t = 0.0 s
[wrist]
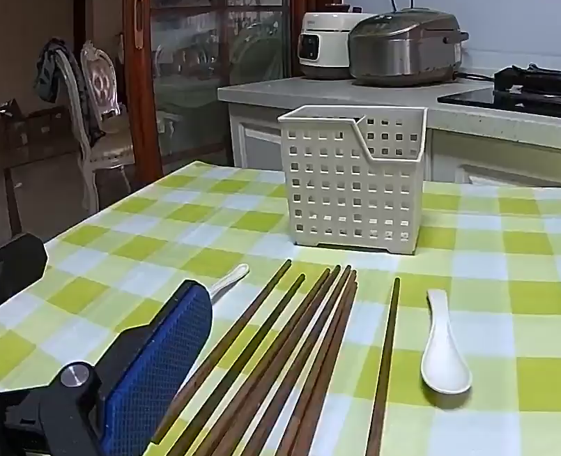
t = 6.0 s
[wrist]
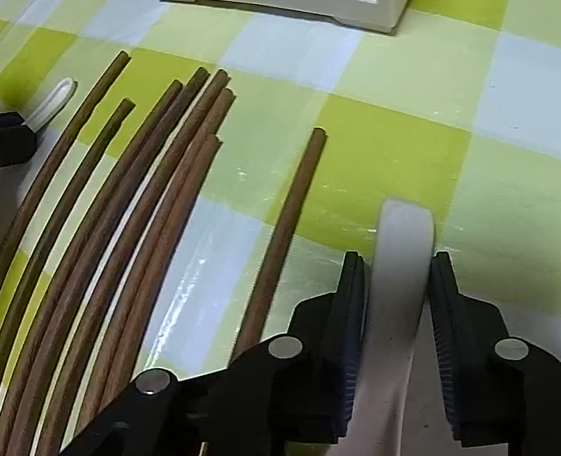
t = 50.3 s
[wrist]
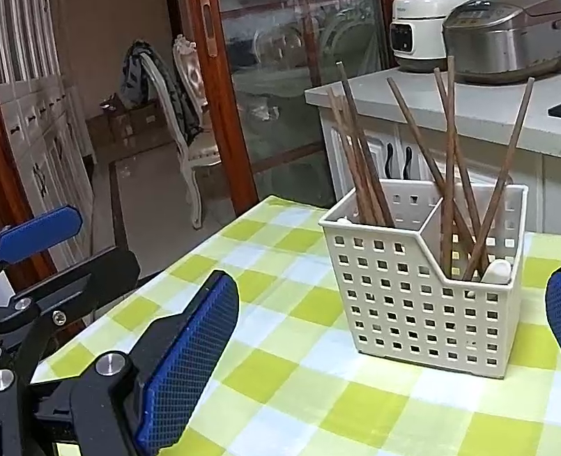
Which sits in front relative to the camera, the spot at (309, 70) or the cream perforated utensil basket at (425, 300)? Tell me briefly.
The cream perforated utensil basket at (425, 300) is in front.
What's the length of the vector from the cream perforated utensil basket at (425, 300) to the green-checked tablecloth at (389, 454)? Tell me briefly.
Around 0.126 m.
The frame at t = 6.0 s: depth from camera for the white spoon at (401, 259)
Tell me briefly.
Roughly 0.114 m from the viewpoint.
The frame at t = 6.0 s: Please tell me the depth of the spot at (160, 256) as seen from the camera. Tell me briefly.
0.151 m or so.
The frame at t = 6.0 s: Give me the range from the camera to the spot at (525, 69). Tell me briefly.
I'd estimate 0.145 m.
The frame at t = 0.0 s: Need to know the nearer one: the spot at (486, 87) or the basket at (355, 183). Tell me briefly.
The basket at (355, 183) is closer.
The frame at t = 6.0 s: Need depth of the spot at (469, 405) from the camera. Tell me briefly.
0.067 m, roughly.
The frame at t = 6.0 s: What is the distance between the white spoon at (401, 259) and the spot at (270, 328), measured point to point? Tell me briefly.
Roughly 0.048 m in a straight line.
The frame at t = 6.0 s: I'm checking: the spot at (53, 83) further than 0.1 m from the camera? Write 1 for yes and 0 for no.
1
